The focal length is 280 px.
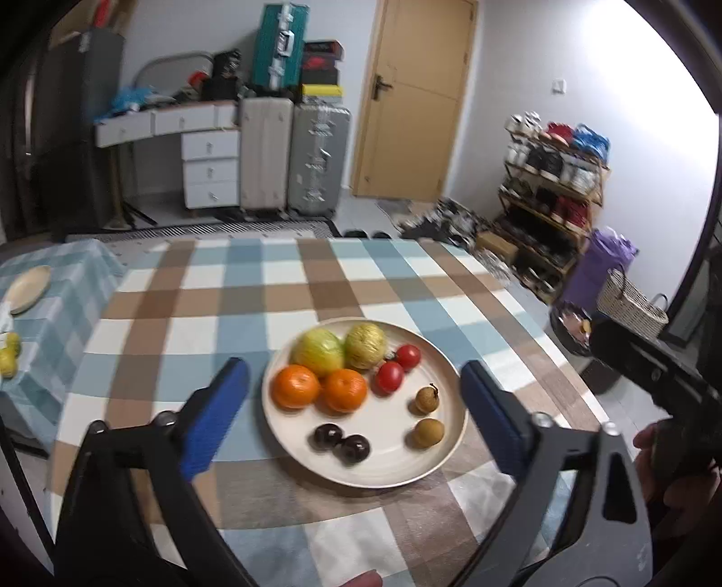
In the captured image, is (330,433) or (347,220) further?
(347,220)

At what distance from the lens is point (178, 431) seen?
2.40 inches

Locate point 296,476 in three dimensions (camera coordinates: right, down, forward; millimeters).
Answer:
(-51, 172, 198)

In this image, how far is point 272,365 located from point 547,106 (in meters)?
2.375

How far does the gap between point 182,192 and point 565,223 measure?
2698mm

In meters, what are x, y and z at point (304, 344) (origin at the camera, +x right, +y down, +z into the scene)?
(-0.051, 0.063, 0.276)

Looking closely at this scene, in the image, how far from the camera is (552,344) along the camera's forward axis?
39.4cm

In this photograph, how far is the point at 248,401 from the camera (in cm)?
25.5

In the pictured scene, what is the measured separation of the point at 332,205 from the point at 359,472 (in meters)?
1.777

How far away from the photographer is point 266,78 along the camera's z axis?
126.7 centimetres

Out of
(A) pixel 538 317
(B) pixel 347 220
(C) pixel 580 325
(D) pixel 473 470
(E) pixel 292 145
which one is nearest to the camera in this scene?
(D) pixel 473 470

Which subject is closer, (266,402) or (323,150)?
(266,402)

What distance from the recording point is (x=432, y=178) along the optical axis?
2.602m

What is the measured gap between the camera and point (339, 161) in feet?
5.479

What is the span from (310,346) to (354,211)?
1983 millimetres

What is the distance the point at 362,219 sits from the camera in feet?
6.700

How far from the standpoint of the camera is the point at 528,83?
4.816 feet

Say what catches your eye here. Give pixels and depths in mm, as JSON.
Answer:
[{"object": "green-yellow fruit", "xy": [318, 352], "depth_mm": 270}, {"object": "cream plate", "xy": [388, 474], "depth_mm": 207}, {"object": "checked tablecloth", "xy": [316, 280], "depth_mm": 451}, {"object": "wrinkled yellow fruit", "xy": [366, 346], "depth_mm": 288}]
